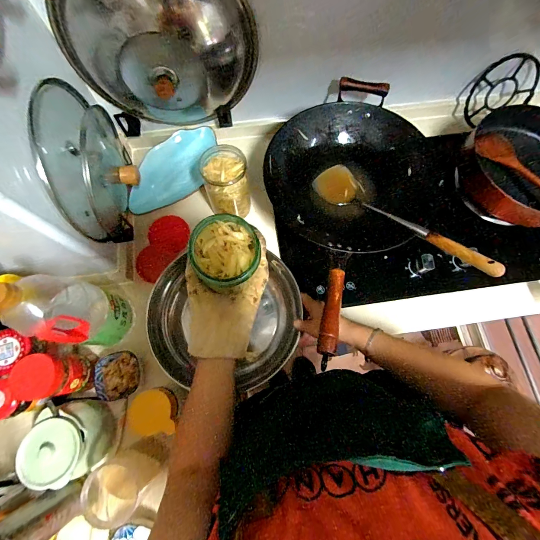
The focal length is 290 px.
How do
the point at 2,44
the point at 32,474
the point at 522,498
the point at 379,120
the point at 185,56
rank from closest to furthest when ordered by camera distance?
the point at 522,498 < the point at 2,44 < the point at 32,474 < the point at 185,56 < the point at 379,120

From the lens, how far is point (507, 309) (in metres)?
0.71

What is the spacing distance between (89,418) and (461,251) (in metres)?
0.70

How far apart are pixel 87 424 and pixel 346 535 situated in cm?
48.6

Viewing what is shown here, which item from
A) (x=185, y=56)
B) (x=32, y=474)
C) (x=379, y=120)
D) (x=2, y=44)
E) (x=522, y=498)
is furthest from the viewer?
(x=379, y=120)

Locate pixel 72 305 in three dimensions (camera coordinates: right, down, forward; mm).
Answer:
(-326, 58, 470)

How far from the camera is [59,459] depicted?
47.9 centimetres

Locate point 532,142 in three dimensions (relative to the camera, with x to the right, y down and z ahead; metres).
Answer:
(0.620, -0.302, 0.674)

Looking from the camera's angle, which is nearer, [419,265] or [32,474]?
[32,474]

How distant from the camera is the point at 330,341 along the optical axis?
44.2cm

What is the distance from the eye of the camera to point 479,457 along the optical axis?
23.7 cm

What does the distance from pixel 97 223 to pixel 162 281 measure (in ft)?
0.54

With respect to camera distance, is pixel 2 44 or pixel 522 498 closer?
pixel 522 498

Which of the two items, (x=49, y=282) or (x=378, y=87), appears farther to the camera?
(x=378, y=87)

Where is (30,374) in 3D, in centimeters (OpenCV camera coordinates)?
(-41.1, 18.0, 48.9)

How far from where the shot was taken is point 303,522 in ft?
0.75

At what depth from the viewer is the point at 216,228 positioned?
38.5 cm

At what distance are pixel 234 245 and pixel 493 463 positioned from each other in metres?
0.33

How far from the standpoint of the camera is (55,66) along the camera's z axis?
1.689 feet

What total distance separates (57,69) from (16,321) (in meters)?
0.45

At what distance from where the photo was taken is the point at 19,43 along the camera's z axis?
427 mm

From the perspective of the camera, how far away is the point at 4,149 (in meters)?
0.38

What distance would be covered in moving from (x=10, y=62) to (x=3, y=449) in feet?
2.31
